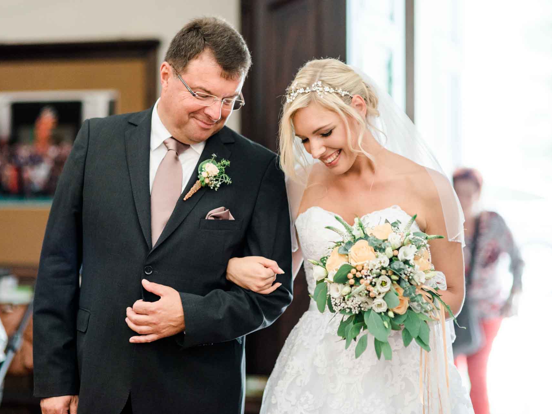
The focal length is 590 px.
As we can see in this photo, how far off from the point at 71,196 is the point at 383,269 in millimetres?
1019

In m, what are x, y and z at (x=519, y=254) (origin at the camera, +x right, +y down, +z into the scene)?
(1.67, 0.33, 4.05)

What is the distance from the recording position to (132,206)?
1.89 metres

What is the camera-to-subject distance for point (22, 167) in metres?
4.45

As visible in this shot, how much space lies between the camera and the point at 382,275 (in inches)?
66.4

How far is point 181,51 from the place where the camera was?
1.96 meters

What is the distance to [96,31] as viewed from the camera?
170 inches

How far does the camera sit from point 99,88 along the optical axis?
4353 millimetres

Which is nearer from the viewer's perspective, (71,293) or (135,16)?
(71,293)

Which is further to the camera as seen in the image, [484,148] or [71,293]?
[484,148]

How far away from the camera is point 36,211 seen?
443 centimetres

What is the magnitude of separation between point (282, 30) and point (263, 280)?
7.09 feet

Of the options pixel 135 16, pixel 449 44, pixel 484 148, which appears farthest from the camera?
pixel 484 148

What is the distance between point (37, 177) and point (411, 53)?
9.32ft

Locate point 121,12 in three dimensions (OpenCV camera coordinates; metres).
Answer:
(-1.12, -1.41, 4.29)

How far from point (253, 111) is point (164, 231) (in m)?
2.01

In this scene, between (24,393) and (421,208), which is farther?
(24,393)

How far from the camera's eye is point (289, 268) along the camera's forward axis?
2064 millimetres

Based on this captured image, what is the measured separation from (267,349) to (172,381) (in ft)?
6.37

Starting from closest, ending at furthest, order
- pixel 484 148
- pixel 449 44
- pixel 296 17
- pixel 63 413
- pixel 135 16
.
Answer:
pixel 63 413
pixel 296 17
pixel 135 16
pixel 449 44
pixel 484 148

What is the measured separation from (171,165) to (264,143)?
179cm

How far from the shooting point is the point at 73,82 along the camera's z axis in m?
4.38

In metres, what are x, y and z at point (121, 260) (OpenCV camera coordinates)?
(-0.49, 0.17, 1.87)
